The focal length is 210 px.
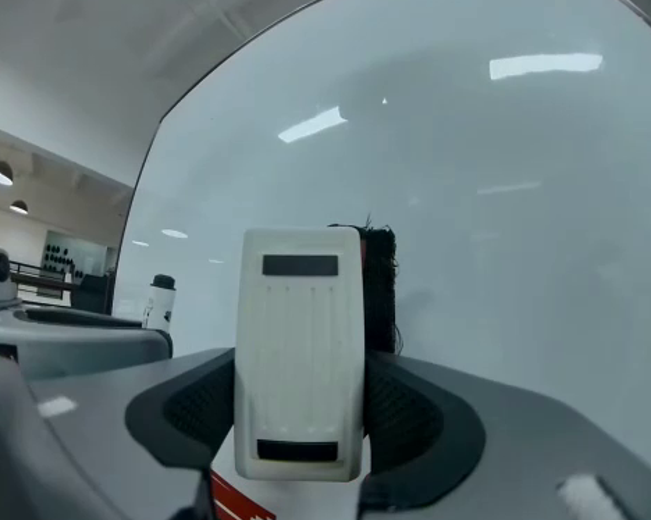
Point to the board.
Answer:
(522, 214)

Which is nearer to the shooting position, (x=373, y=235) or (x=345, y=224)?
(x=373, y=235)

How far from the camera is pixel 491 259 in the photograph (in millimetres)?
113

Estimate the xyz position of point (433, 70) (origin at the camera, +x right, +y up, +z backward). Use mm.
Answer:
(105, 171, -142)

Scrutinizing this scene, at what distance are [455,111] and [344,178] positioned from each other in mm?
106

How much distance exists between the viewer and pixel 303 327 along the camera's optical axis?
7.9cm

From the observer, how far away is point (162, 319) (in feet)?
0.31

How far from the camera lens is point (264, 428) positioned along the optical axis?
0.231 feet

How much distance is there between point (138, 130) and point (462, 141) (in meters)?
3.68

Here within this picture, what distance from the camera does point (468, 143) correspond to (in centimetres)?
12.6

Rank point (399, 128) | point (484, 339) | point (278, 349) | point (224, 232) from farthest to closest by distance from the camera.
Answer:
point (224, 232) → point (399, 128) → point (484, 339) → point (278, 349)

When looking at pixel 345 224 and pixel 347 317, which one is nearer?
pixel 347 317

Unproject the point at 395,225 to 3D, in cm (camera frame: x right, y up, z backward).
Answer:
(4.9, 2.3, -14.2)

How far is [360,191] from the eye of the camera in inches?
6.16

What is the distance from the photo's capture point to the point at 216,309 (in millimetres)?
206

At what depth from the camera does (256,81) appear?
26.2 centimetres

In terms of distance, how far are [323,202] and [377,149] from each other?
62 mm

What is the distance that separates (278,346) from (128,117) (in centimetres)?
364.8
